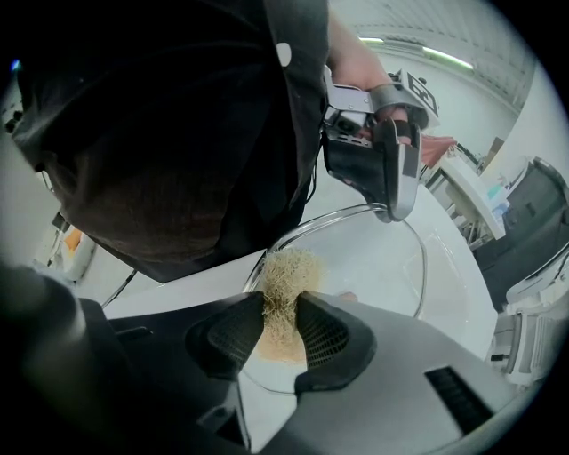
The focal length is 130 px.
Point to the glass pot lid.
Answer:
(373,259)

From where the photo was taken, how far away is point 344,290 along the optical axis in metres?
0.19

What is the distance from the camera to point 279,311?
9.4cm

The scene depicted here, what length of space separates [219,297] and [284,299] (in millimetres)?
97

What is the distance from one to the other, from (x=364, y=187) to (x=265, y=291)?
15.2cm

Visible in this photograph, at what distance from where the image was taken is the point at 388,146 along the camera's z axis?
105 millimetres

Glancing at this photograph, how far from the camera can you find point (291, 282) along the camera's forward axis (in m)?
0.10

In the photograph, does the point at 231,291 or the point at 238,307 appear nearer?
the point at 238,307

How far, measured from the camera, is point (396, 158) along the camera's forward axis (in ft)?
0.33

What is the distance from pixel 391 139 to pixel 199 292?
0.902 ft

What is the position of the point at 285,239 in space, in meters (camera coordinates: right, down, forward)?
(0.002, 0.014, 0.119)

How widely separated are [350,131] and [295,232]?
0.404ft

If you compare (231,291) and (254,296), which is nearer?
(254,296)

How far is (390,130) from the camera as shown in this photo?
0.317ft

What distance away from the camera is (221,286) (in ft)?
0.47

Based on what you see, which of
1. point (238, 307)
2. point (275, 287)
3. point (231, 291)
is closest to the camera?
point (238, 307)

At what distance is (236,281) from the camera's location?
0.15m

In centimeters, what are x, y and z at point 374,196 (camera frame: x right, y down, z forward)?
(10.6, -3.2, 13.6)
